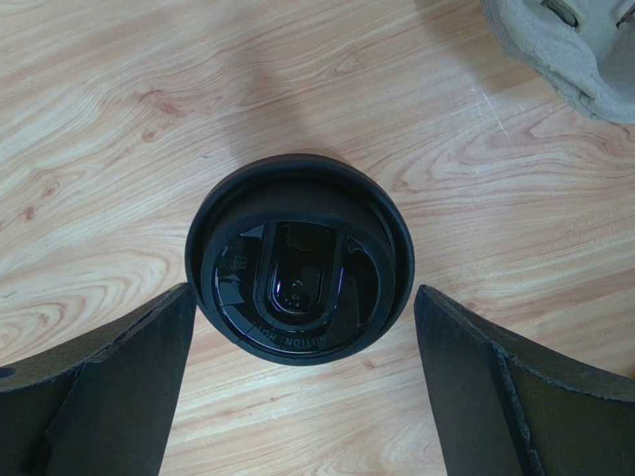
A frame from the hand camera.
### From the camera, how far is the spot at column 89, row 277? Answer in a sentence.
The spot at column 89, row 277 has a depth from the camera of 27.9 centimeters.

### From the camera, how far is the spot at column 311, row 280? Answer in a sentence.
The spot at column 311, row 280 has a depth from the camera of 15.6 centimeters.

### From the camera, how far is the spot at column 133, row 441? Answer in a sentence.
The spot at column 133, row 441 has a depth from the camera of 9.6 centimeters.

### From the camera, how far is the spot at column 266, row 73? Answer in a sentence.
The spot at column 266, row 73 has a depth from the camera of 22.8 centimeters.

